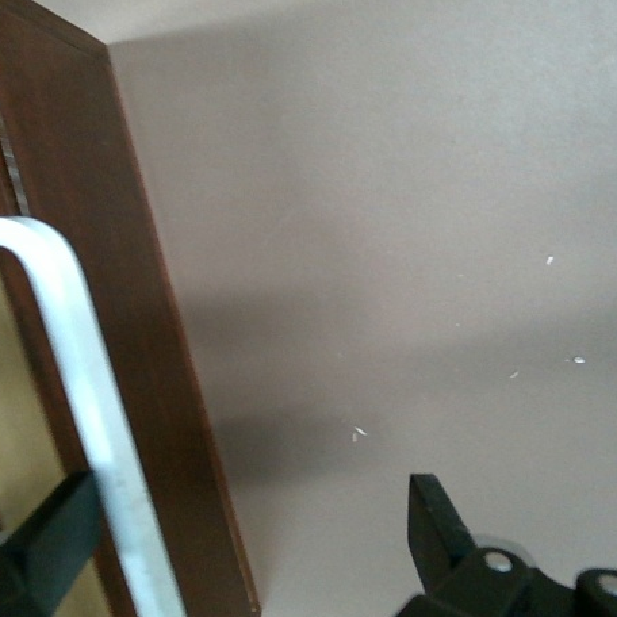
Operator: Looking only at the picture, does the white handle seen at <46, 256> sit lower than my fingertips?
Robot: No.
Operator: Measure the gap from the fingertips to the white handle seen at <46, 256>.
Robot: Roughly 3.8 inches.
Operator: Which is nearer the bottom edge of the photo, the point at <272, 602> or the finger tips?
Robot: The point at <272, 602>.
